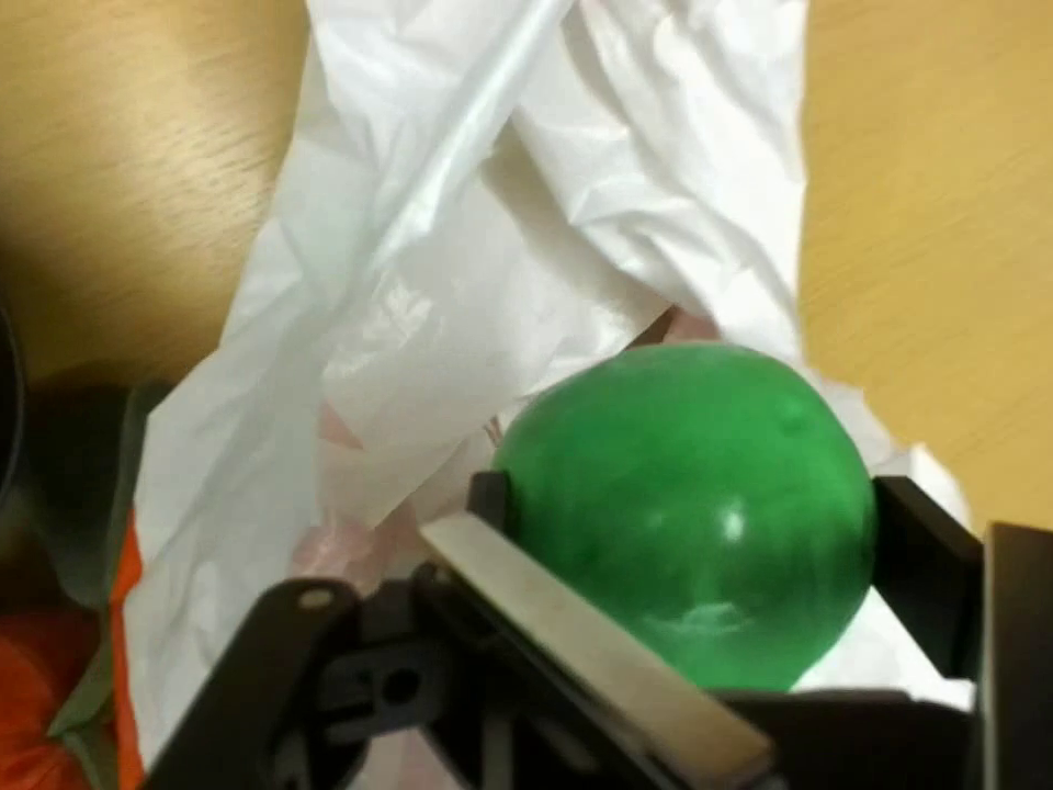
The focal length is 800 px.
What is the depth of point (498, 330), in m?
0.33
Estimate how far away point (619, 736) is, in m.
0.08
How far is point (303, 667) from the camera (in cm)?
9.3
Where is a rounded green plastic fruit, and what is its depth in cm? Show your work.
Location: (692, 489)
Edges: (560, 384), (854, 612)
Span in pixels = √((854 - 560)² + (612 - 384)²) = 372 px
Physical span ≈ 6.6 cm
Distance = focal length · physical span / span in pixels = 800 · 6.6 / 372 = 14.2 cm
